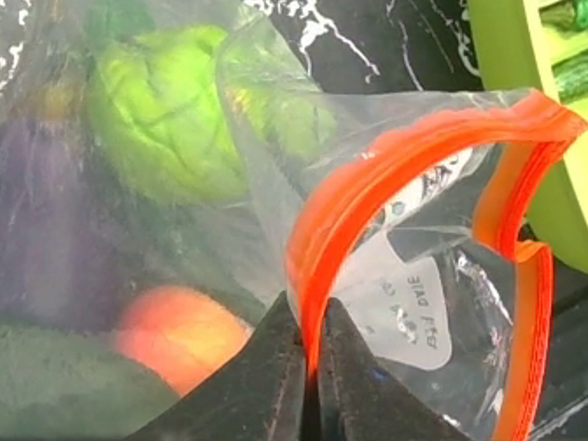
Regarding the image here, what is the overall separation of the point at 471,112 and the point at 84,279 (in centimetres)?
19.9

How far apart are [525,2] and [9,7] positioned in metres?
0.26

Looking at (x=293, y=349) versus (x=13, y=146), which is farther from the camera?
(x=13, y=146)

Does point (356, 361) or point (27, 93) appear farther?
point (27, 93)

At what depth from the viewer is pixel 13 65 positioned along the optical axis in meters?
0.36

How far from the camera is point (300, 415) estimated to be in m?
0.09

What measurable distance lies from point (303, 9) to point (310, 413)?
358 millimetres

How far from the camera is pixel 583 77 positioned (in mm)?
482

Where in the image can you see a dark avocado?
(41, 380)

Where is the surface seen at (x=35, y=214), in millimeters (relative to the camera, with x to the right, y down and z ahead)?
(-110, -3, 327)

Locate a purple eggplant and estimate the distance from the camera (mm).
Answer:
(32, 223), 327 mm

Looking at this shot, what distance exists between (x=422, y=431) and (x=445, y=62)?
41.4 cm

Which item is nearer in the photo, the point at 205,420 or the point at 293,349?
the point at 205,420

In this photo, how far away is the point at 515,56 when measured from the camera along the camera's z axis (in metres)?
0.42

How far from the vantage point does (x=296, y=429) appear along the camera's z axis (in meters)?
0.09

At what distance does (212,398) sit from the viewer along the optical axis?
0.09 m

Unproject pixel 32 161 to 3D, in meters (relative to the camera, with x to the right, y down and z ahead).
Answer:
(-0.114, -0.026, 0.336)

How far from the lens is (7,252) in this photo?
13.05 inches

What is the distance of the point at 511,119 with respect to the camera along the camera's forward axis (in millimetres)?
144

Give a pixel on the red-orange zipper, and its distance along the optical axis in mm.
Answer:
(389, 168), 123 mm
